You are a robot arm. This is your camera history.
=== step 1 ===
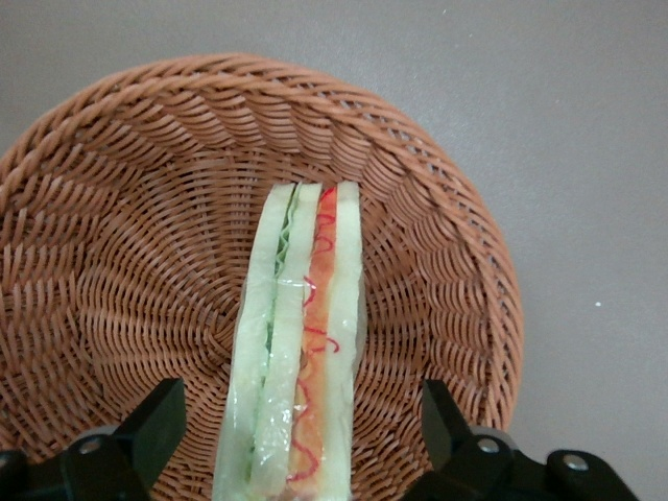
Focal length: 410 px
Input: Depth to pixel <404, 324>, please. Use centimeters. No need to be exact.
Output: 24 cm
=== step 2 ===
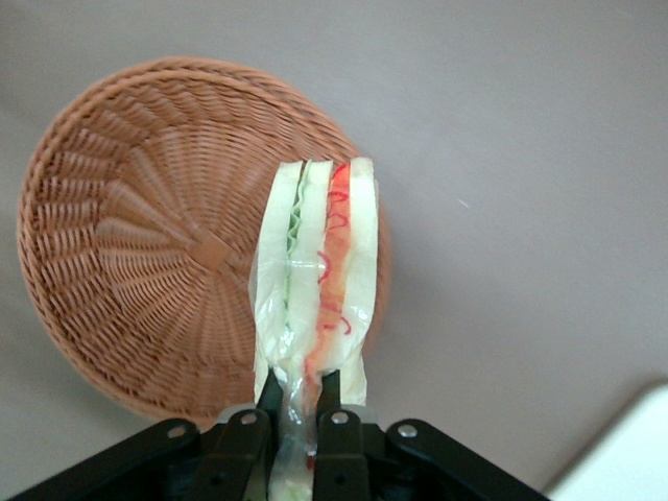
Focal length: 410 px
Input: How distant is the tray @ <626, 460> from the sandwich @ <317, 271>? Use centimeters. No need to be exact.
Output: 41 cm
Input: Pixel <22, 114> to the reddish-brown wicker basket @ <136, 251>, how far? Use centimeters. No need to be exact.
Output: 15 cm
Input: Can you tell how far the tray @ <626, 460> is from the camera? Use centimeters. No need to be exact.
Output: 38 cm
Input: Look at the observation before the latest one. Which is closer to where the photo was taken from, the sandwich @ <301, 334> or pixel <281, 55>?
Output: the sandwich @ <301, 334>
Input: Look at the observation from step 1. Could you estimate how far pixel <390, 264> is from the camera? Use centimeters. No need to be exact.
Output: 23 cm
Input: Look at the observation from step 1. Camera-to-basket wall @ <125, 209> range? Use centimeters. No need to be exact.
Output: 23 cm
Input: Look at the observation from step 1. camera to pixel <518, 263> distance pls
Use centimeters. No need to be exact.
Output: 25 cm
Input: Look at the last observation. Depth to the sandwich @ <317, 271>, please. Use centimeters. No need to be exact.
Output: 15 cm
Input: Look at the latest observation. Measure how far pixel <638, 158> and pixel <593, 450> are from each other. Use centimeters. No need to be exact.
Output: 27 cm
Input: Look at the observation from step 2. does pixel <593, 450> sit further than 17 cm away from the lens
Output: yes
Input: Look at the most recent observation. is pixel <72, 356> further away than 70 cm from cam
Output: no
